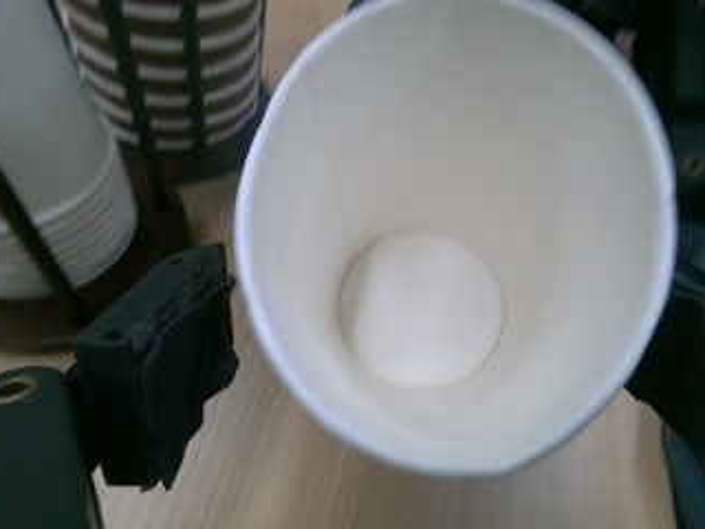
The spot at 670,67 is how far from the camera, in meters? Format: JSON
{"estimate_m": 0.121}
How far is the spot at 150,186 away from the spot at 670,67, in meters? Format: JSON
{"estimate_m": 0.199}
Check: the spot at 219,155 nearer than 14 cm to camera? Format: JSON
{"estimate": false}
